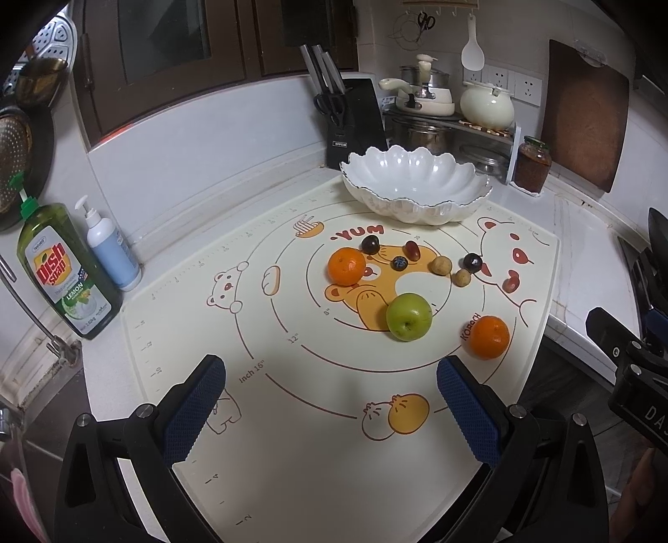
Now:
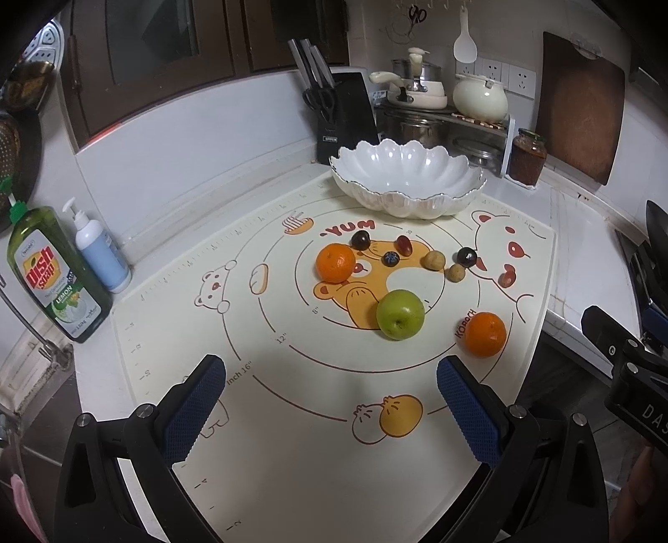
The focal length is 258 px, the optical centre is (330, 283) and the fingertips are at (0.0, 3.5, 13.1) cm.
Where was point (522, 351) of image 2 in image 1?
[524, 354]
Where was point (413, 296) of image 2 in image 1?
[421, 299]
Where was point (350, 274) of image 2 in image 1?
[360, 277]
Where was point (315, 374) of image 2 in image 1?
[325, 373]
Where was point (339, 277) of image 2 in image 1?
[349, 280]
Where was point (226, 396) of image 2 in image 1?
[238, 393]
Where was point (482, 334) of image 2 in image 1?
[486, 336]
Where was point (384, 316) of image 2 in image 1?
[393, 318]
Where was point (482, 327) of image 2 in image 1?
[486, 330]
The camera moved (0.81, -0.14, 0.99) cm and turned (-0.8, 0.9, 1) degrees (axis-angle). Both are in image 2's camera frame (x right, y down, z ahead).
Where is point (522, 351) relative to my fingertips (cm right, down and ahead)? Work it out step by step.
In image 1: (524, 354)
Lens distortion: too large to triangulate
Estimated depth ≈ 22.3 cm
Right of the camera ≈ 21.5 cm
Down from the camera ≈ 7.6 cm
Offset = (right, down, depth) − fingertips = (21.5, 7.6, 22.3) − (0.0, 3.5, 13.1) = (21.5, 4.1, 9.2) cm
Between the fingers? no
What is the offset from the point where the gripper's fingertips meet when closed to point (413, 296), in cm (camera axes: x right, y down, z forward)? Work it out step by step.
In image 1: (421, 299)
Lens distortion: small
With the camera's turn undone = (421, 299) rotated by (0.8, -0.9, -1) degrees = (417, 294)
Disparity in x = 417 − 413 = 4 px, too small to triangulate
Estimated depth ≈ 24.2 cm
Right of the camera ≈ 8.0 cm
Down from the camera ≈ 1.2 cm
Offset = (right, down, depth) − fingertips = (8.0, 1.2, 24.2) − (0.0, 3.5, 13.1) = (8.0, -2.3, 11.1) cm
Between the fingers? no
